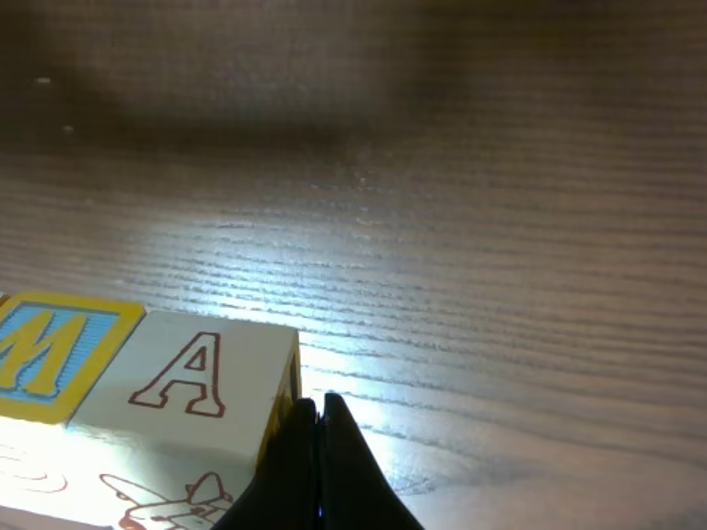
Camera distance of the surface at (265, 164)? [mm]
161 millimetres.
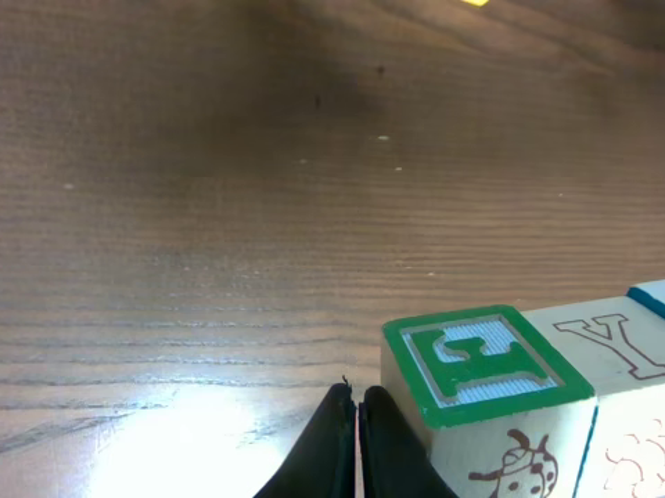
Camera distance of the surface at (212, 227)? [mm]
207 millimetres.
